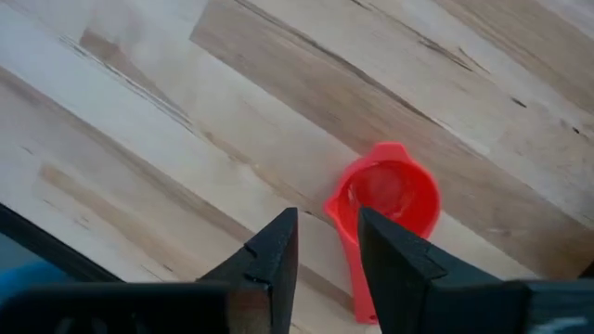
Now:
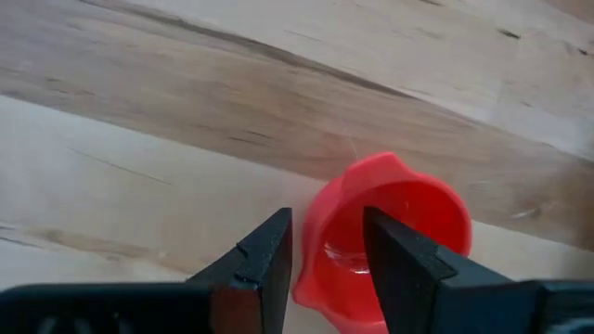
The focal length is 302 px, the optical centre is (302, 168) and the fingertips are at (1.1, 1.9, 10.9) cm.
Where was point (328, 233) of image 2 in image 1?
[352, 187]
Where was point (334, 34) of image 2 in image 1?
[398, 71]
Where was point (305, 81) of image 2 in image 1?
[372, 94]
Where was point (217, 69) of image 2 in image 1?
[324, 73]
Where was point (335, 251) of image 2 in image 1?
[353, 196]
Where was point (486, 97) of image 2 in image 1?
[489, 139]
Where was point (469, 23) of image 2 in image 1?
[489, 87]
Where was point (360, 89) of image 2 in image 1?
[403, 108]
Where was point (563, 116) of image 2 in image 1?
[547, 171]
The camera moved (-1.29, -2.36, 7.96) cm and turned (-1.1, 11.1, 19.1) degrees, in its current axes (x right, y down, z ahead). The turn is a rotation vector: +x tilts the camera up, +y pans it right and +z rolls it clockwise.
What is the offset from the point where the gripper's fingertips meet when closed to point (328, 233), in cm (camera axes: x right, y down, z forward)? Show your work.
Same point in image 1: (352, 187)
Lens distortion: small
With the camera's turn undone = (352, 187) rotated by (1.1, -11.1, -19.1) degrees = (297, 173)
Disparity in y = 173 - 233 = -60 px
Pixels from centre = 173 - 168 = 5 px
Depth = (focal length * move down - pixels from centre * move ahead) / disparity = (302 * (-2.36) - 5 * 7.96) / (-60) = (-712.72 - 39.8) / (-60) = -752.52 / (-60) = 12.5 cm
Right of the camera = (x - centre x) * depth / focal length = (328 - 302) * 12.5 / 302 = 1.1 cm
Down from the camera = (y - centre y) * depth / focal length = (233 - 168) * 12.5 / 302 = 2.7 cm
Offset = (right, down, depth) - fingertips = (1.1, 2.7, 12.5) - (1.1, 1.9, 10.9) = (0.0, 0.8, 1.6) cm
Between the fingers? maybe
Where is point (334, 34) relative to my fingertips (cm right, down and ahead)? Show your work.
Same point in image 1: (398, 71)
Lens distortion: small
With the camera's turn undone = (398, 71) rotated by (1.1, -11.1, -19.1) degrees = (302, 52)
Disparity in x = 302 - 334 = -32 px
Pixels from centre = 302 - 302 = 0 px
Depth = (focal length * move right - pixels from centre * move ahead) / disparity = (302 * (-1.29) - 0 * 7.96) / (-32) = (-389.58 - 0) / (-32) = -389.58 / (-32) = 12.2 cm
Right of the camera = (x - centre x) * depth / focal length = (334 - 302) * 12.2 / 302 = 1.3 cm
Down from the camera = (y - centre y) * depth / focal length = (34 - 168) * 12.2 / 302 = -5.4 cm
Offset = (right, down, depth) - fingertips = (1.3, -5.4, 12.2) - (1.1, 1.9, 10.9) = (0.2, -7.3, 1.3) cm
Between the fingers? no
